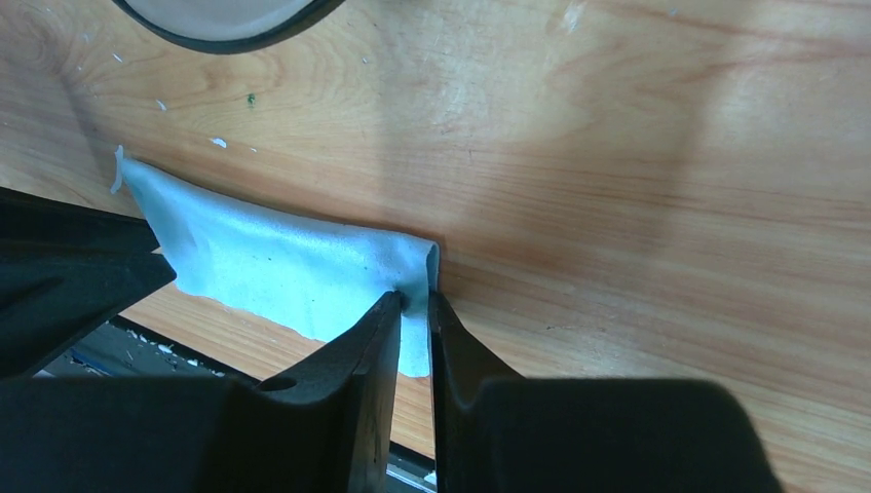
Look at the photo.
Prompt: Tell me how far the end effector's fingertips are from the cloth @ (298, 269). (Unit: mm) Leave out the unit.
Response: 50

